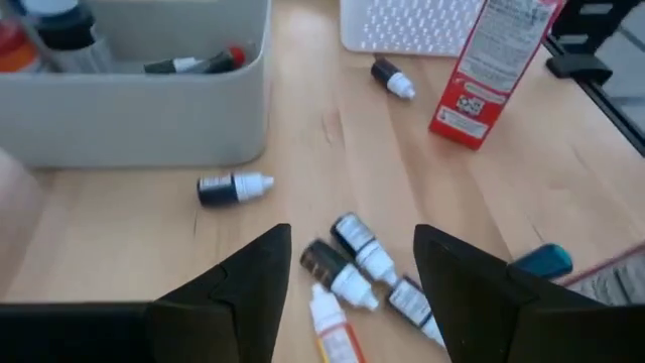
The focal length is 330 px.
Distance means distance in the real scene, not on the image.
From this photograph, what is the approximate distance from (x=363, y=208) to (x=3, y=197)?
235 mm

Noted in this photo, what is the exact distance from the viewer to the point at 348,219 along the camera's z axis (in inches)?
7.52

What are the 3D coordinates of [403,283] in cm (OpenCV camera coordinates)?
(4.1, 5.2, 17.0)

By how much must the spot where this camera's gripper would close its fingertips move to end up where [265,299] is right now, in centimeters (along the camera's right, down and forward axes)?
(-2.4, 0.8, -3.3)

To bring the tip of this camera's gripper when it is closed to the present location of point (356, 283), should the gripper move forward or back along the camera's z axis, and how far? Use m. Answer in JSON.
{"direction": "forward", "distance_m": 0.062}

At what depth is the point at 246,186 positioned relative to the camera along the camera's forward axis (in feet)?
0.68

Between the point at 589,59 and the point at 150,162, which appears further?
the point at 589,59

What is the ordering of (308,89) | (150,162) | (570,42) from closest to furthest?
(150,162) < (308,89) < (570,42)

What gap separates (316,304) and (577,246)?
176mm

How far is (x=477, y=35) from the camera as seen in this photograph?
0.19 meters

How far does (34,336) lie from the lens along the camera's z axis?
0.04m

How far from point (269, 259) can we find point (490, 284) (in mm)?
49

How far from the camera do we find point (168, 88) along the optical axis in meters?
0.17

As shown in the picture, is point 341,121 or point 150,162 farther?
point 341,121

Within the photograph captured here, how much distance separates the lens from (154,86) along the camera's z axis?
0.17 m

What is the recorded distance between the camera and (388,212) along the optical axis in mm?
218

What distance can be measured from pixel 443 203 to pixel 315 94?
0.465 ft

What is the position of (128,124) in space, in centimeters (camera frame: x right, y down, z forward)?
(-11.6, -3.5, 19.1)

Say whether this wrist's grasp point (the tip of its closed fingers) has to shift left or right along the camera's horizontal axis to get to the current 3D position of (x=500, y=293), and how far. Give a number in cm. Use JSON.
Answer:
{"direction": "right", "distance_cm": 2.4}

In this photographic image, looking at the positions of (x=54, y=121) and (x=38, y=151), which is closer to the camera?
(x=54, y=121)

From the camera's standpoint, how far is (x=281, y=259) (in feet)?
0.29

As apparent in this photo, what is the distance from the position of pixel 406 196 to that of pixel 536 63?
23.8 cm

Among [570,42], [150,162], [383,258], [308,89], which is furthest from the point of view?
[570,42]

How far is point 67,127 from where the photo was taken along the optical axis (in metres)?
0.19

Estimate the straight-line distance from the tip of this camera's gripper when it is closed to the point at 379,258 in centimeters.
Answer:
7.6

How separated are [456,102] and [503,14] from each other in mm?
64

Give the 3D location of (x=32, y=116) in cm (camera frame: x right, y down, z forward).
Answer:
(-16.4, -3.8, 18.2)
